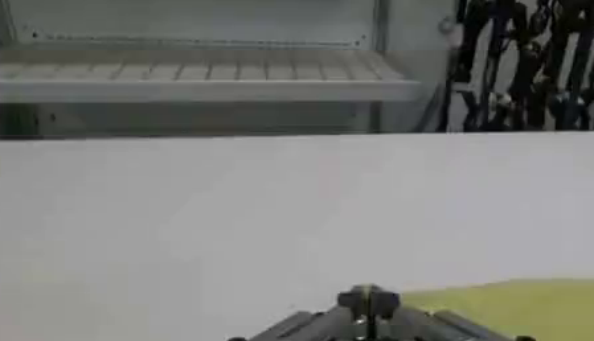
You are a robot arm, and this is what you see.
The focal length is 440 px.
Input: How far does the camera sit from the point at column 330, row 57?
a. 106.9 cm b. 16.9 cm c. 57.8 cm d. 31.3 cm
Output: a. 106.9 cm
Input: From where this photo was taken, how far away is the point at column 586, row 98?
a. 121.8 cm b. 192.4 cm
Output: a. 121.8 cm
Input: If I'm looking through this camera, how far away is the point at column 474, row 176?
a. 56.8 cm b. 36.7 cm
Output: b. 36.7 cm
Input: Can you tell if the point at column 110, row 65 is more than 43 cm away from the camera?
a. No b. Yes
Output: b. Yes
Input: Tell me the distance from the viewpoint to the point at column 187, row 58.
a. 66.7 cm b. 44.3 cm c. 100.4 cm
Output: c. 100.4 cm
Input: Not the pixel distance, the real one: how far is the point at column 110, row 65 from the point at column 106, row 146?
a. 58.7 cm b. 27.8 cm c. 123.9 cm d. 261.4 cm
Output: a. 58.7 cm
